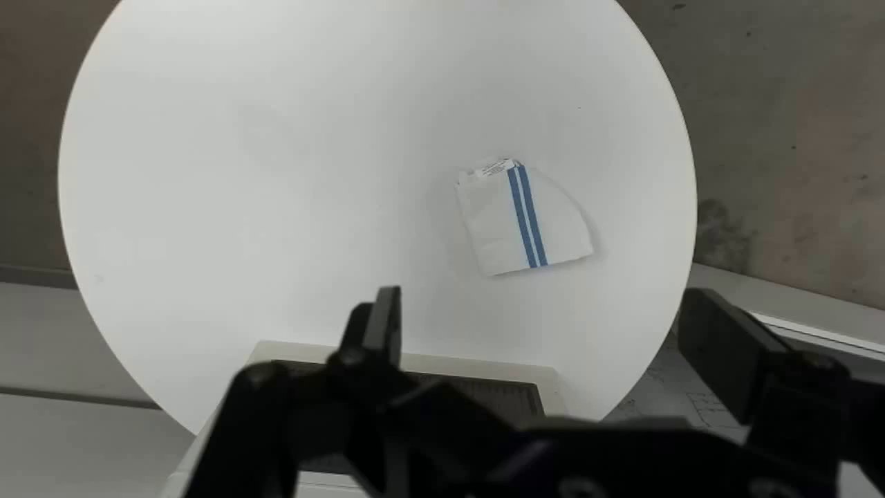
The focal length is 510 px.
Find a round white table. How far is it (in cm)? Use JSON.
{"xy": [242, 173], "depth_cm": 69.2}
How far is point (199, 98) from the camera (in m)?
0.66
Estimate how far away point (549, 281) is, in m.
0.74
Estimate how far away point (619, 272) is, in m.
0.73
